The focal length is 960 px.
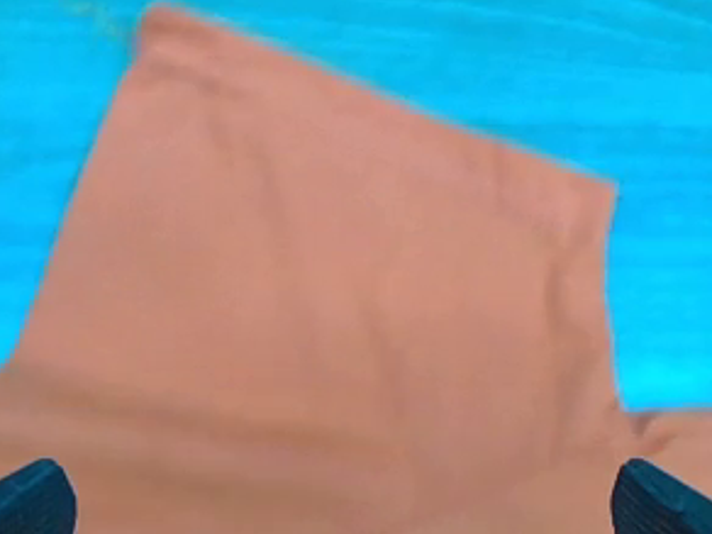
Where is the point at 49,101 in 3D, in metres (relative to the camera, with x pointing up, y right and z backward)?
(0.048, -0.089, -0.286)

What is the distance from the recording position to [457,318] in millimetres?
294

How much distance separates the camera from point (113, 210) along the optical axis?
0.931ft

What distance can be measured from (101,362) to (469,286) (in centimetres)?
11.3

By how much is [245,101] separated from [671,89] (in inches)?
5.50

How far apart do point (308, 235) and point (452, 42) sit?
3.06 inches

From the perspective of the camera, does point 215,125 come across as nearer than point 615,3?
Yes

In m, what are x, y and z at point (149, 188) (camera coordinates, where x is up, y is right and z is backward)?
(0.022, -0.061, -0.286)

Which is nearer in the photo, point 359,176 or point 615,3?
point 359,176

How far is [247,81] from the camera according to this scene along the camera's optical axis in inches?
11.68

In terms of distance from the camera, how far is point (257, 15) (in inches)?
11.81

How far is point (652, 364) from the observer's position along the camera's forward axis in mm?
302

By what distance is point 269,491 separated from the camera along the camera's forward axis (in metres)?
0.28

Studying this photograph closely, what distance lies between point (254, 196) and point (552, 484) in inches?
4.99

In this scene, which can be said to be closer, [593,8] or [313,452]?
[313,452]

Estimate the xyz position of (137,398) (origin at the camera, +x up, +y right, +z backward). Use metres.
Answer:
(-0.038, -0.063, -0.275)

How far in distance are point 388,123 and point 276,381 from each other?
0.286 feet

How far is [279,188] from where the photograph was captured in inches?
11.51

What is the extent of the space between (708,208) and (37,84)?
0.699 feet

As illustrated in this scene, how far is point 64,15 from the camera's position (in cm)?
29.1

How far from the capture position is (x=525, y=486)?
0.29 m
